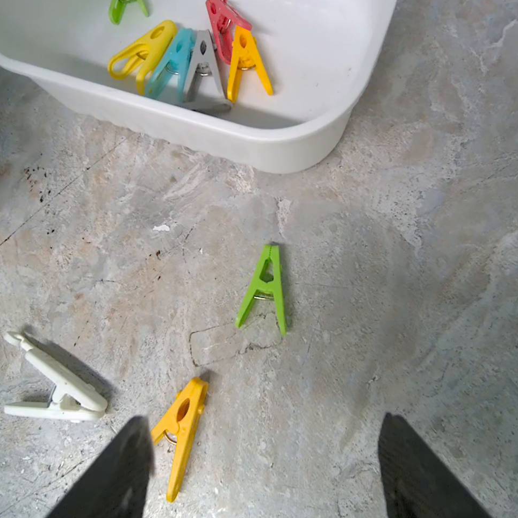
Straight-line distance, gripper fingertips to the green clothespin near (264, 289) (mm)?
Answer: 117 millimetres
Tell me whether the jaws would still fall short of the yellow clothespin near (178, 424) once pushed 30 millimetres along their axis. Answer yes or no.
Answer: yes
Tell me whether the jaws would still fall short of the pink clothespin near (224, 18) once pushed 100 millimetres along their axis. Answer yes or no.
Answer: yes
Please tell me how far I should go up or down in the tool frame to center on the pink clothespin near (224, 18). Report lengths in mm.
Answer: up: 99 millimetres
